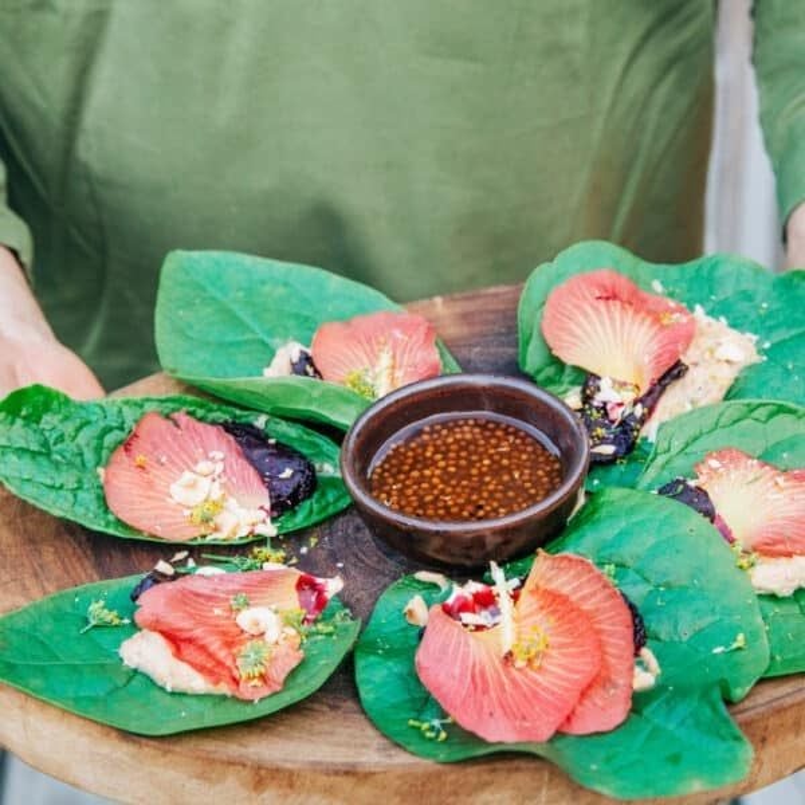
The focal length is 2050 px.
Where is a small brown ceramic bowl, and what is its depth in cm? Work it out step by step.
Pixel: (467, 533)
Opposite edges: (344, 476), (588, 458)
Apparent span = √((588 - 344)² + (476 - 458)²) = 245 px
Real span ≈ 9.1 cm
Distance = focal length · real span / apparent span = 2050 · 9.1 / 245 = 76.1 cm
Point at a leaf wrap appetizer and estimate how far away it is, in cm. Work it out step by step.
Pixel: (678, 639)
Opposite edges: (360, 691), (762, 635)
Apparent span = √((762 - 360)² + (691 - 635)²) = 406 px
Real span ≈ 13.7 cm
Distance = focal length · real span / apparent span = 2050 · 13.7 / 406 = 69.2 cm
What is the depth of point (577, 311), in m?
0.841
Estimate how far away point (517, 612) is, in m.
0.709
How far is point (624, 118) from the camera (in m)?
0.999
